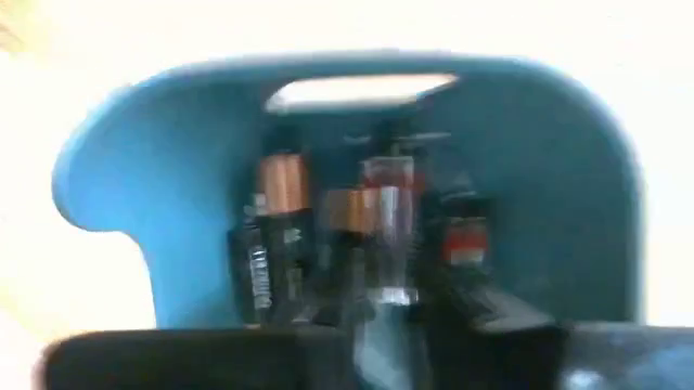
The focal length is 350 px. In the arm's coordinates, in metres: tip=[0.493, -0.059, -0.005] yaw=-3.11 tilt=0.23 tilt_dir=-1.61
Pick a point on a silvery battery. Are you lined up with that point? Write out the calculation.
Silvery battery: pixel (387, 270)
Spot straight below the gripper: (385, 252)
Offset right in the image ~ 0.000 m
Offset up in the image ~ -0.006 m
Image right, in the arm's axes = (cos(yaw), sin(yaw)) = (cos(-3.11), sin(-3.11)) = (-1.000, -0.032)
Image up, in the arm's axes = (-sin(yaw), cos(yaw)) = (0.032, -1.000)
Move = offset right * image right + offset up * image up = 0.000 * (-1.000, -0.032) + (-0.006) * (0.032, -1.000) = (0.000, 0.006) m
New position = tip + move = (0.493, -0.059) + (0.000, 0.006) = (0.493, -0.053) m
Length of the move = sqrt(0.000**2 + 0.006**2) = 0.006 m
Lined up (within 0.02 m)? 0.006 < 0.02, so yes
